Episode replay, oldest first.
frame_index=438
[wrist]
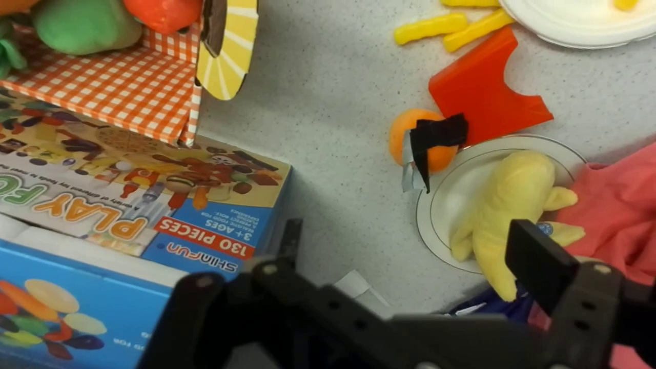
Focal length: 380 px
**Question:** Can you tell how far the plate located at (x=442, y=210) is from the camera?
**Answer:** 365 mm

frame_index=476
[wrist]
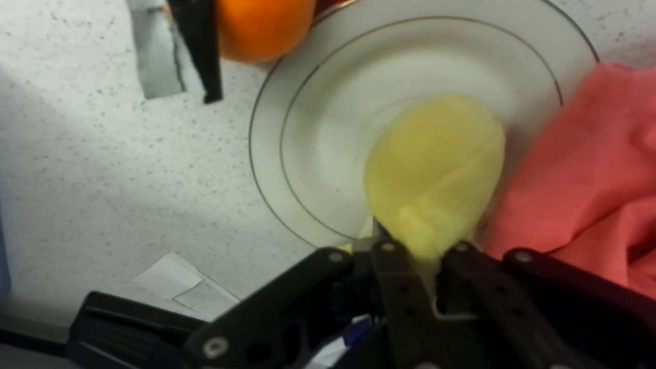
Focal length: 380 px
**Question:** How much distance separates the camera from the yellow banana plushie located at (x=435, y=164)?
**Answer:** 131 mm

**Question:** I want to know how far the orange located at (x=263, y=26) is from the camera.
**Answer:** 107 mm

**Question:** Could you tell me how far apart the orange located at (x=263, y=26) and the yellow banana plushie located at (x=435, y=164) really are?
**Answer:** 71 mm

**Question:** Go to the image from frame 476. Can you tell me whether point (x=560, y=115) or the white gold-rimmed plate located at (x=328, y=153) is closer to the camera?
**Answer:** point (x=560, y=115)

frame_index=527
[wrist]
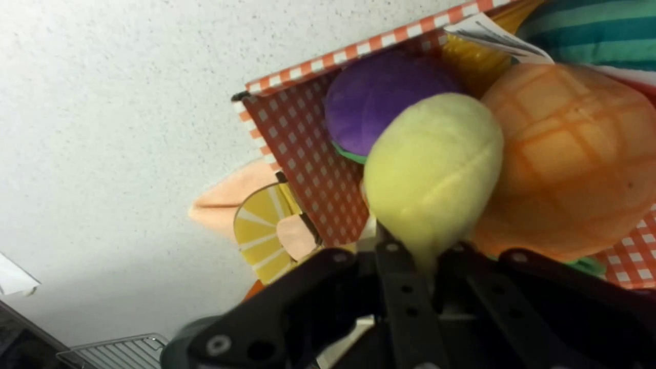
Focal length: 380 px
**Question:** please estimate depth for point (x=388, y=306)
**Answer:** 91 mm

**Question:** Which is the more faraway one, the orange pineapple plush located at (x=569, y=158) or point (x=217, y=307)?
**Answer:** point (x=217, y=307)

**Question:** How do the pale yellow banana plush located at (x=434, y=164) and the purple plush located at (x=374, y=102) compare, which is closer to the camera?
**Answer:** the pale yellow banana plush

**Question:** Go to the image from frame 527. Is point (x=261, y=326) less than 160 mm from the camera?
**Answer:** yes

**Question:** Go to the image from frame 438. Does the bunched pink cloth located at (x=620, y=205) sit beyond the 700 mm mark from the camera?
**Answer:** no

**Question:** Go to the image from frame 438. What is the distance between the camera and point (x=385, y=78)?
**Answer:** 313 mm

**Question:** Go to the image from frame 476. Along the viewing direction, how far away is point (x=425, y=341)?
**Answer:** 77 mm

